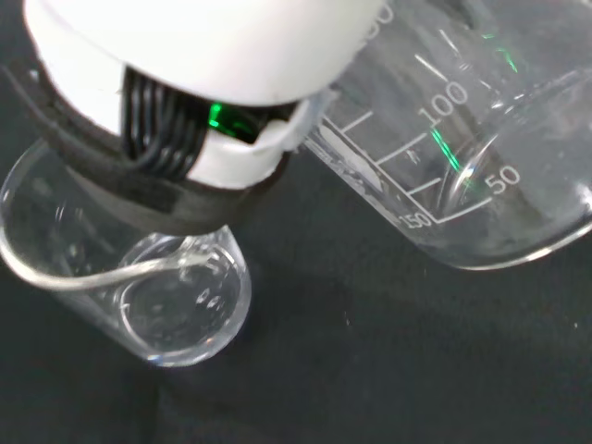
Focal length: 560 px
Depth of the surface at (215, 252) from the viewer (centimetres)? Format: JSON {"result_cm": 28.1}
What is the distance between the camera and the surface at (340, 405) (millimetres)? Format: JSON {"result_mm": 240}
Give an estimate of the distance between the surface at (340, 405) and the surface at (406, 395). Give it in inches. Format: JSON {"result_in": 1.1}
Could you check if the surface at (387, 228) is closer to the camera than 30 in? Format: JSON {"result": true}
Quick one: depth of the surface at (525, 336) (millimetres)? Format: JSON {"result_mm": 244}
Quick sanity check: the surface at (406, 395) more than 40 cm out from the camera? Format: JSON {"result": false}
